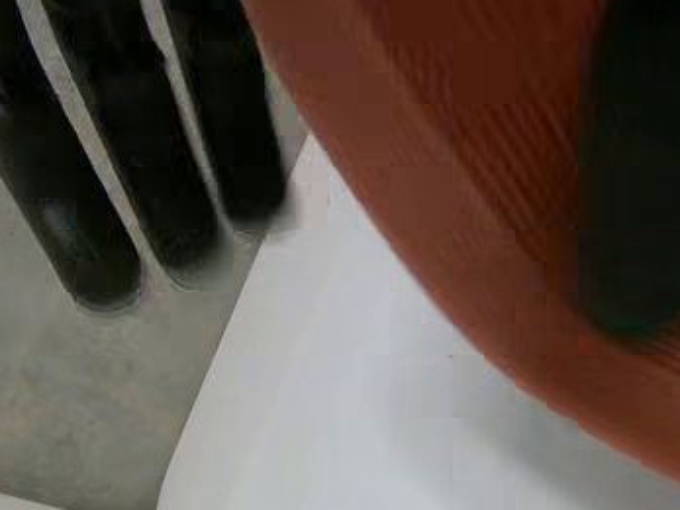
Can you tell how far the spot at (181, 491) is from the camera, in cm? 53.1 cm
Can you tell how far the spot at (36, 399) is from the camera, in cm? 54.7 cm
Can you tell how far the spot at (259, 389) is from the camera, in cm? 46.0 cm
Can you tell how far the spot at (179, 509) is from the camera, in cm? 52.1 cm
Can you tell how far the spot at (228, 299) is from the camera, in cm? 58.3 cm
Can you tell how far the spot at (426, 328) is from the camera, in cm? 31.1 cm
